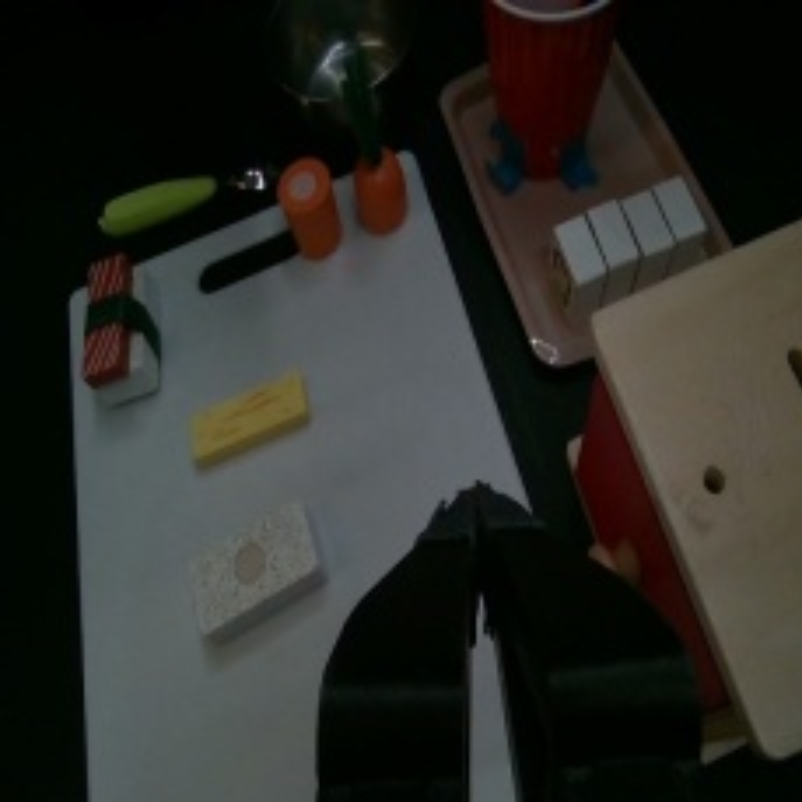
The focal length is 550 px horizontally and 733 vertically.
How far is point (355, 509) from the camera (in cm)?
33.4
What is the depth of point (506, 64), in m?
0.354
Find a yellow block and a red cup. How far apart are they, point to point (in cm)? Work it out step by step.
Yellow block: pixel (257, 415), depth ≈ 35.1 cm
Red cup: pixel (548, 64), depth ≈ 33.9 cm
Difference across the image ≈ 24.5 cm
Depth difference = 35.1 − 33.9 = 1.2 cm
Distance = √(difference across the image² + depth difference²) = √(24.5² + 1.2²) = 24.5 cm
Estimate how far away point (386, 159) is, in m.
0.383
